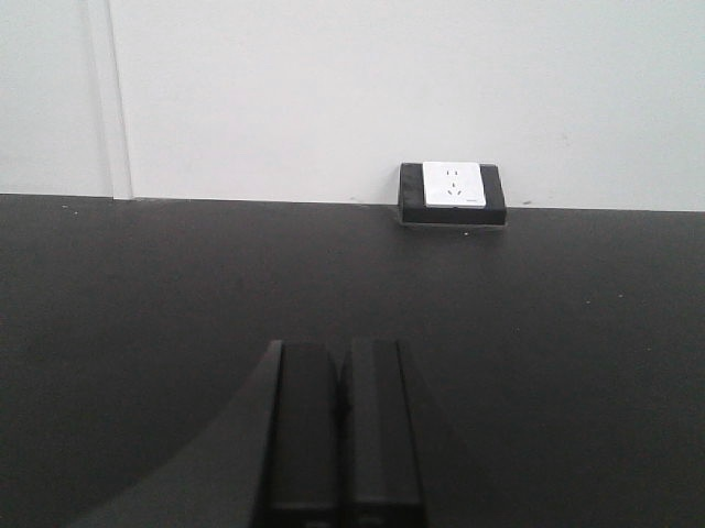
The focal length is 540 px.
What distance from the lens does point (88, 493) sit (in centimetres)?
31.7

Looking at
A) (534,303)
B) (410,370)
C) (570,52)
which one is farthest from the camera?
(570,52)

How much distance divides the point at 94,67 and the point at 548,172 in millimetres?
690

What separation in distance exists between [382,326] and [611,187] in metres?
0.533

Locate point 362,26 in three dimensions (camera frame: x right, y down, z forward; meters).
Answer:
(0.031, -0.301, 0.763)

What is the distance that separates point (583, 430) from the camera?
14.96 inches

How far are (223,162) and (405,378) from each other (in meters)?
0.776

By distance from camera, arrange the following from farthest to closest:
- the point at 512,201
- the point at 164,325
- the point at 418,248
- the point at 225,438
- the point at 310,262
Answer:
the point at 512,201
the point at 418,248
the point at 310,262
the point at 164,325
the point at 225,438

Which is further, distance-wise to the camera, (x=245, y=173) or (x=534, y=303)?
(x=245, y=173)

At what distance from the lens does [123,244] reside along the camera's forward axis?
675mm

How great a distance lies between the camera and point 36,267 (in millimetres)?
606

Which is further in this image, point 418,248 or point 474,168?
point 474,168

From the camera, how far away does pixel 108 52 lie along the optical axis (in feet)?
2.560

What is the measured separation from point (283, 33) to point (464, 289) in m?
0.447

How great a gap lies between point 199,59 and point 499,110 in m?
0.442

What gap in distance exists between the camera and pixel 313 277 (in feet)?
1.966

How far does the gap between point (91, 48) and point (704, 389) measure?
32.59 inches

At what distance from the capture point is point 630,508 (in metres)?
0.317

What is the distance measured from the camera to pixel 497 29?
760mm

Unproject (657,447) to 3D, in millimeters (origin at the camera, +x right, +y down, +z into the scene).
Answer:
(211, 138, 366)

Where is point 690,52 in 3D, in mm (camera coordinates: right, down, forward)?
(488, -265, 762)

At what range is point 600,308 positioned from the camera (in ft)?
1.806

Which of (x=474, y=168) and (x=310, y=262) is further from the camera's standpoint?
(x=474, y=168)
